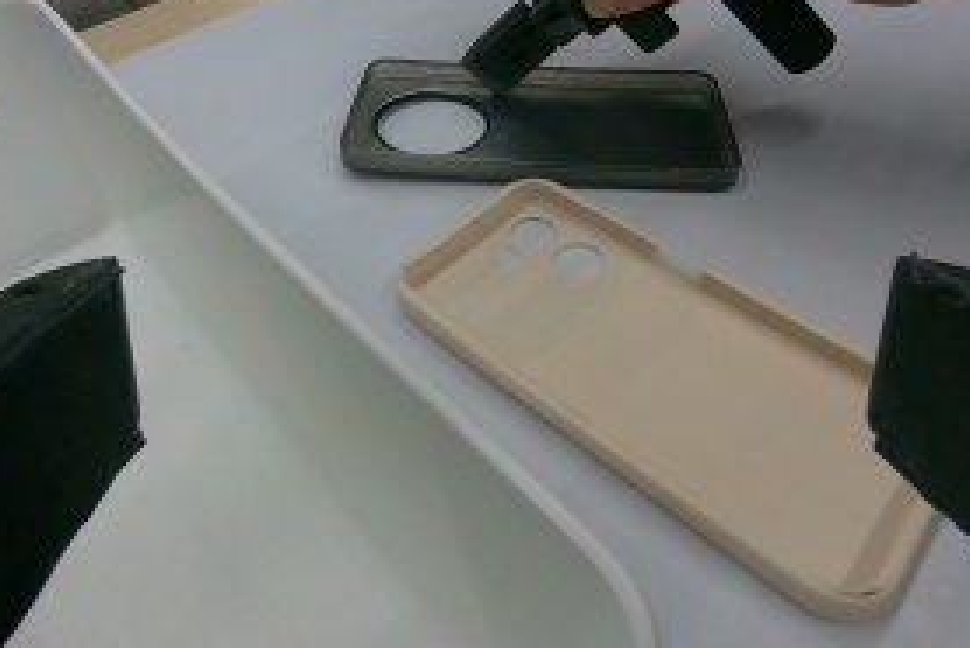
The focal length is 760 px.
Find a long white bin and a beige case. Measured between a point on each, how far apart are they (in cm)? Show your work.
Long white bin: at (313, 516), depth ≈ 21.0 cm
Beige case: at (705, 394), depth ≈ 23.5 cm
Gap across the image ≈ 12.1 cm
Depth gap = 23.5 − 21.0 = 2.5 cm
Distance = √(gap across the image² + depth gap²) = √(12.1² + 2.5²) = 12.4 cm
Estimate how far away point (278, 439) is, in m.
0.23
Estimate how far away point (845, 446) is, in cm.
22.0
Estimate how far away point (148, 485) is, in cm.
21.9
